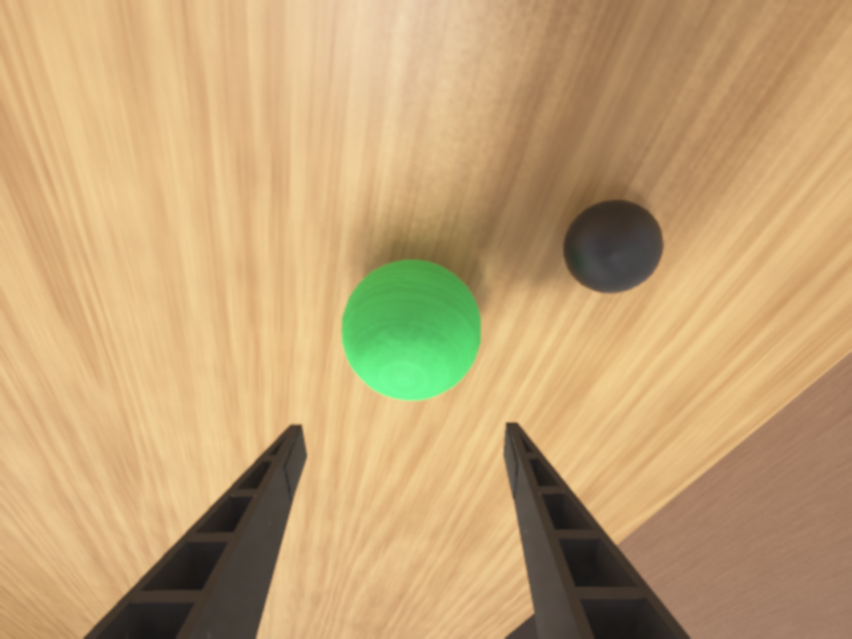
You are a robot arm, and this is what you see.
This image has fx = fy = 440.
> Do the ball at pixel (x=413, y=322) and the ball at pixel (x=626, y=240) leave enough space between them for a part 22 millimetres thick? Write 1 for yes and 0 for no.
1
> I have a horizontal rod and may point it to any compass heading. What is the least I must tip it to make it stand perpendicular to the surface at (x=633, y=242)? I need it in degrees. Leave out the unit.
54
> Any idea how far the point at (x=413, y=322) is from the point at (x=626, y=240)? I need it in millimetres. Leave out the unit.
89
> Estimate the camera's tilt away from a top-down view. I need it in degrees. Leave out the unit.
40
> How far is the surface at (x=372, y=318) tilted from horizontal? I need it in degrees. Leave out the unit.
52
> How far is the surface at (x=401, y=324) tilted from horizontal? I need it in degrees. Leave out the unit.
47
